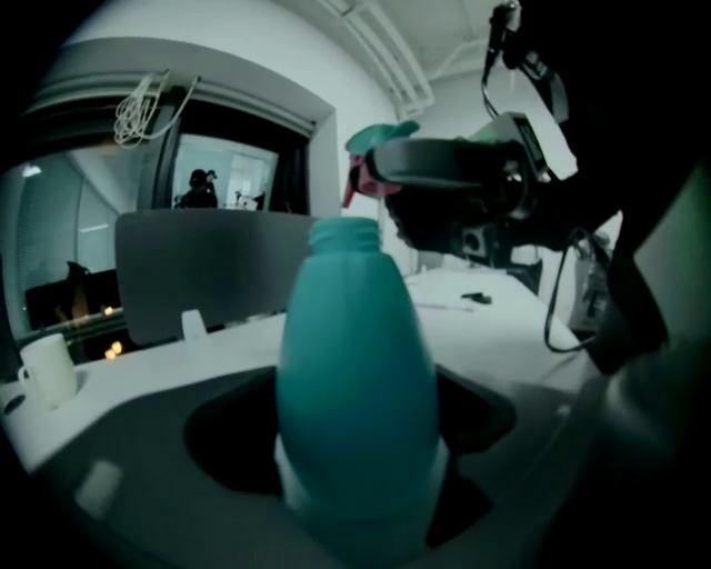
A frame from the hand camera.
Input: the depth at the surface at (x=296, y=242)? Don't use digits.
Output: Sixteen inches
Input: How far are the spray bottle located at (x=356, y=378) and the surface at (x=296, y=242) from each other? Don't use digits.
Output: Sixteen inches
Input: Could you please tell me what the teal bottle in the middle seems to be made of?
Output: The teal bottle seems to be made of plastic.
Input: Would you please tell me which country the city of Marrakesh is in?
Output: Marrakesh is in Morocco.
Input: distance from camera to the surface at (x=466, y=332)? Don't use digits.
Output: Ten inches
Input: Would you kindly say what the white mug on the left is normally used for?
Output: Holding drinks
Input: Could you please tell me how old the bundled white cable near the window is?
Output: Sorry, I can't tell its age.
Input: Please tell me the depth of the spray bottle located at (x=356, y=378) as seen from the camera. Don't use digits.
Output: Two inches
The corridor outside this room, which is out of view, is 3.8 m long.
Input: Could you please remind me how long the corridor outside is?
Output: The corridor outside is 3.8 m long.
